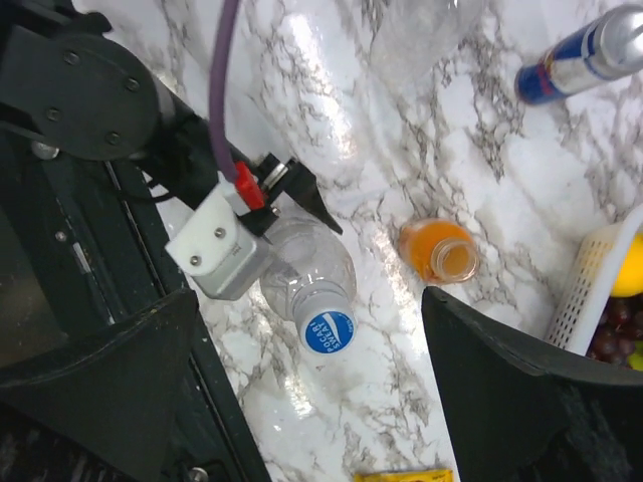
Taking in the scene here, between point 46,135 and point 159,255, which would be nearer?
point 46,135

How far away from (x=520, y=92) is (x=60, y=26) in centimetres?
42.0

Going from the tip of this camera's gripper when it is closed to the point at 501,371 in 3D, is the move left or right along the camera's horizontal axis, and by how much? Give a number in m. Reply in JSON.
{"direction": "right", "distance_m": 0.043}

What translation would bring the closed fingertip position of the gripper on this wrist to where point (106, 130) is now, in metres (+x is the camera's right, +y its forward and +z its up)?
(-0.098, 0.038, 0.074)

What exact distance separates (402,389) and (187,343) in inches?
15.81

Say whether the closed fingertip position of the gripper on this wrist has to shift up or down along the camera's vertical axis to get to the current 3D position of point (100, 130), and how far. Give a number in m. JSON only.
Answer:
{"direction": "up", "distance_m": 0.074}

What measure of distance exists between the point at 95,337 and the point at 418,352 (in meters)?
0.429

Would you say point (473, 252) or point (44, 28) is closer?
point (44, 28)

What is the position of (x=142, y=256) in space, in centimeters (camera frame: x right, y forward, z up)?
(-21.2, 45.7, -1.6)

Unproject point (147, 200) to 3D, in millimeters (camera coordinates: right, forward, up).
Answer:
(-200, 444, 48)

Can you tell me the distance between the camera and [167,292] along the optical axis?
0.466 metres

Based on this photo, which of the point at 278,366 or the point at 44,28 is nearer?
the point at 44,28

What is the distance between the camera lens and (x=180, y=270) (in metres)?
0.459

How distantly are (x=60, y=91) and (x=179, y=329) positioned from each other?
5.19 inches

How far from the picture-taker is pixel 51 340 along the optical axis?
0.464 meters

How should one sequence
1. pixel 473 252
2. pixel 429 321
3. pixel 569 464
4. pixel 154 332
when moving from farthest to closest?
1. pixel 473 252
2. pixel 429 321
3. pixel 154 332
4. pixel 569 464

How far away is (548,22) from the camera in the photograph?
0.425m

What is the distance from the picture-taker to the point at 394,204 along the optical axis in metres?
0.450

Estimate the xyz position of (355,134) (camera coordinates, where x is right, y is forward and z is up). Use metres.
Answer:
(0.034, 0.438, 0.121)

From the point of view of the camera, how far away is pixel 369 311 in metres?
0.467

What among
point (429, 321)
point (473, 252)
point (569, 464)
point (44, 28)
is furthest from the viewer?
point (473, 252)

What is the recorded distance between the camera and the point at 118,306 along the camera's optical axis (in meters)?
0.461

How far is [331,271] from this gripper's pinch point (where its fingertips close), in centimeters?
8.1

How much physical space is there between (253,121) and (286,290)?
26.7 cm

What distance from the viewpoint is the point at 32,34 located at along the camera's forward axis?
17.2 cm

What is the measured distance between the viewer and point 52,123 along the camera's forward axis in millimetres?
181

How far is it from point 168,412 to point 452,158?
405mm
